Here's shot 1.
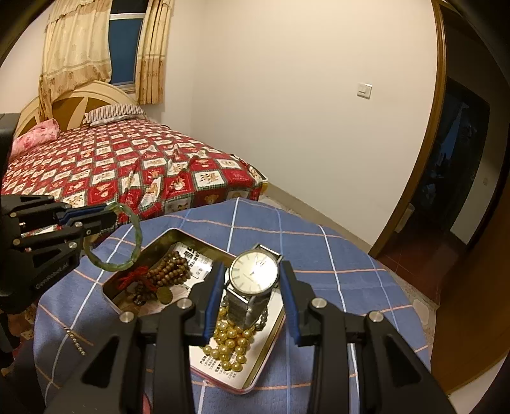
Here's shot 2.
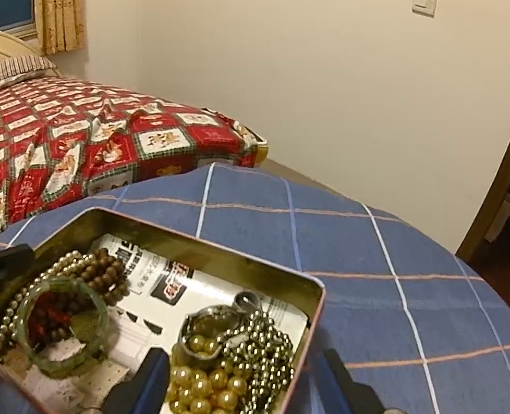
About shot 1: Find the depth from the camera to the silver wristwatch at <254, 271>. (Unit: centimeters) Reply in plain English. The silver wristwatch at <254, 271> lies at roughly 11.9 cm from the camera.
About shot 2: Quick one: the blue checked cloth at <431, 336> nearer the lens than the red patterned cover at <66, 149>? yes
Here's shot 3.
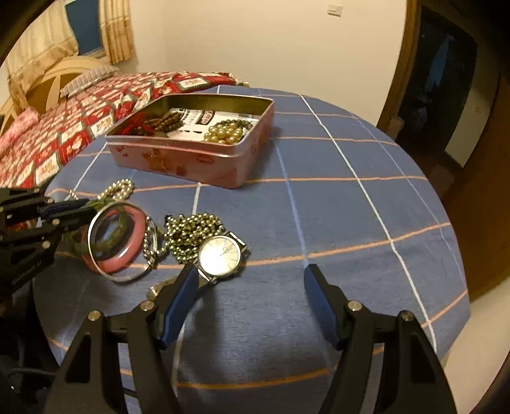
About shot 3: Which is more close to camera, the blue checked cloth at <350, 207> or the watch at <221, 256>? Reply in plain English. Out of the blue checked cloth at <350, 207> and the watch at <221, 256>, closest to the camera is the watch.
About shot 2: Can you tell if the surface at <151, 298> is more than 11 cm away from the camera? yes
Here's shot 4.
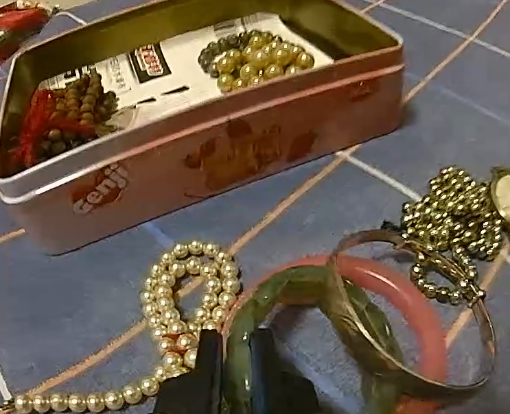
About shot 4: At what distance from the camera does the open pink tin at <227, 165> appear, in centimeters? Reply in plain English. Judging by eye, the open pink tin at <227, 165> is 18.6 cm from the camera.
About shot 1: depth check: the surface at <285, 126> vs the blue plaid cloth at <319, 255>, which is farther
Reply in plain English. Comparing the blue plaid cloth at <319, 255> and the surface at <285, 126>, the more distant object is the surface at <285, 126>.
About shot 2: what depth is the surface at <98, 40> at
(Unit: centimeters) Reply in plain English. Seen from the camera, the surface at <98, 40> lies at a depth of 195.7 cm.
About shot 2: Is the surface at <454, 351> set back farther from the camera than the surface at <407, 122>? no
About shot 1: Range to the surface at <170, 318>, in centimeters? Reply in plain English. The estimated depth of the surface at <170, 318> from the camera is 6.6 cm.
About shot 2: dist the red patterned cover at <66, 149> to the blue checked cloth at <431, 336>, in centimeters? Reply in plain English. Measured in 3D, the distance from the red patterned cover at <66, 149> to the blue checked cloth at <431, 336> is 53.1 cm.
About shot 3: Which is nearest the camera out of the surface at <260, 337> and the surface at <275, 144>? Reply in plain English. Of the surface at <260, 337> and the surface at <275, 144>, the lower depth value goes to the surface at <260, 337>.
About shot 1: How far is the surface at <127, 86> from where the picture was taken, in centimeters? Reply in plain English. The depth of the surface at <127, 86> is 147.9 cm.
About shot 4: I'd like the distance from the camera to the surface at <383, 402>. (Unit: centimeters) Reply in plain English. The depth of the surface at <383, 402> is 11.8 cm.
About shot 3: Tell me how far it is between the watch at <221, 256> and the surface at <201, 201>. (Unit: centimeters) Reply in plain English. The segment joining the watch at <221, 256> and the surface at <201, 201> has a length of 6.8 cm.
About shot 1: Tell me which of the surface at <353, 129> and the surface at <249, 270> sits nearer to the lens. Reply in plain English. From the camera's viewpoint, the closer of the surface at <353, 129> and the surface at <249, 270> is the surface at <249, 270>.
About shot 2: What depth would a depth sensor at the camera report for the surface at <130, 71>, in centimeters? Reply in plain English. The camera is separated from the surface at <130, 71> by 227.0 cm.
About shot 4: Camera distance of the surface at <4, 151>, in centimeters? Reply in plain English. Judging by eye, the surface at <4, 151> is 17.1 cm from the camera.
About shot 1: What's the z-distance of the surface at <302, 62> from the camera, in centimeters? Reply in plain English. The estimated depth of the surface at <302, 62> from the camera is 104.3 cm.
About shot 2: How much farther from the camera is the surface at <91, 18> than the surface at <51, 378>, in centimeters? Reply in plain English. The distance from the camera to the surface at <91, 18> minus the distance to the surface at <51, 378> comes out to 166.2 cm.
